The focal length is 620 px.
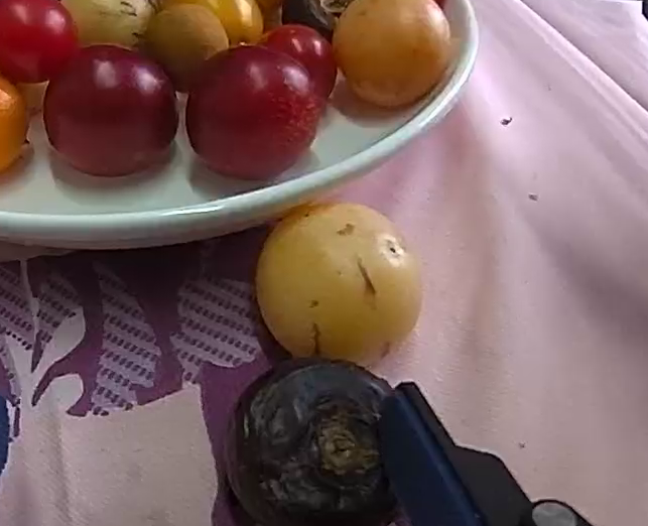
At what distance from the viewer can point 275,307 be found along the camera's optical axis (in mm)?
145

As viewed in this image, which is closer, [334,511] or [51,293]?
[334,511]

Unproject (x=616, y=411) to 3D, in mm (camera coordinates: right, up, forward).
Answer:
(82, -40, 154)

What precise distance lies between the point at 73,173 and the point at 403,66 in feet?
0.365

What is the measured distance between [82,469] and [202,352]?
43 millimetres

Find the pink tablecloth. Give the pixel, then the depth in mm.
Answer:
(606, 200), 206 mm

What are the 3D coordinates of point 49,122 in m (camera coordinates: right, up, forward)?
(-0.080, 0.042, 0.166)

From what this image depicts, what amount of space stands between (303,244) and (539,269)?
3.25 inches

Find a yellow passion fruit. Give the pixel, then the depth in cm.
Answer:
(339,282), 13.9 cm

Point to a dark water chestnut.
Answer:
[310,448]

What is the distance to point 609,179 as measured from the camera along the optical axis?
0.214 meters

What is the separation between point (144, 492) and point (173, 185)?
0.092 metres

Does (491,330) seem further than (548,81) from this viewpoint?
No

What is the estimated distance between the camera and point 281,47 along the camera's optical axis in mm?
191

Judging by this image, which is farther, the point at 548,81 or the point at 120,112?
the point at 548,81

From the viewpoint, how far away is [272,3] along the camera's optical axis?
22.9 cm

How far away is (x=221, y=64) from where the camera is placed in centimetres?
16.5

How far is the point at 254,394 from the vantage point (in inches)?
5.03

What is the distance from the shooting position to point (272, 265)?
147mm

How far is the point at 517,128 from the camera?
0.749ft
